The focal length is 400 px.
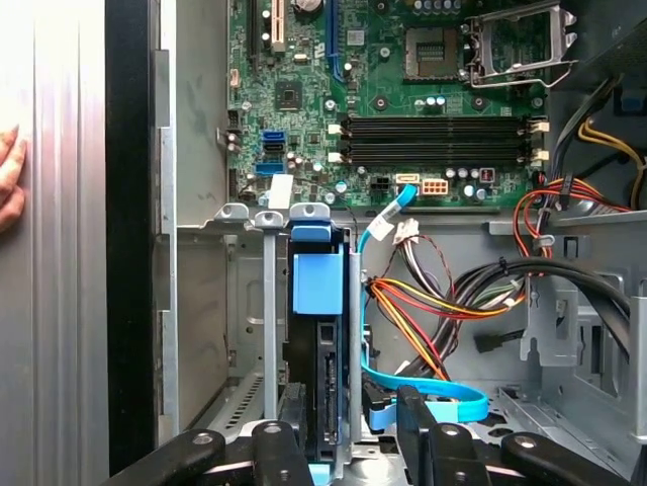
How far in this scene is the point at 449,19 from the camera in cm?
30.3

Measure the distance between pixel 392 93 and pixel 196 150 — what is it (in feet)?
0.508

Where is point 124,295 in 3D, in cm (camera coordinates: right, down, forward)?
(-8.0, 1.9, 16.1)

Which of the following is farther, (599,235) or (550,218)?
(550,218)

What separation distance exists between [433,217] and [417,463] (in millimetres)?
235

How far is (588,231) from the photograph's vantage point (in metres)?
0.249

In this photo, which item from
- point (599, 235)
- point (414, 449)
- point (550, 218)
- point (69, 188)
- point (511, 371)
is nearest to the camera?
point (414, 449)

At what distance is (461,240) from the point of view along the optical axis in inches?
12.63

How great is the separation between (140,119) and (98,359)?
0.270 metres

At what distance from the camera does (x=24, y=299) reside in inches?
13.72

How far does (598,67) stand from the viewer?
0.270 meters

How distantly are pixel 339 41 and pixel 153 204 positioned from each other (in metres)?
0.222

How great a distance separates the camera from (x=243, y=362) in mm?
333

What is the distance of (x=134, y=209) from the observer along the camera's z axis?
0.525 ft

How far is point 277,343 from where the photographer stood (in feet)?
0.595

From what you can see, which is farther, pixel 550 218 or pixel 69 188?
pixel 69 188

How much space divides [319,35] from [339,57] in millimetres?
23

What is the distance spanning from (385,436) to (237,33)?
0.312 meters

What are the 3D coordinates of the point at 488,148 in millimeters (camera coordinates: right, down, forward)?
(125, -75, 300)

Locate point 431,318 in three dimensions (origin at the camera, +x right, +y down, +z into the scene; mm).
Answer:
(86, 56, 320)

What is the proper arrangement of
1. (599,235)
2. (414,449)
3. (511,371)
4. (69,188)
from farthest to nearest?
(69,188)
(511,371)
(599,235)
(414,449)

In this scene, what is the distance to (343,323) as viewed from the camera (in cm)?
18.4
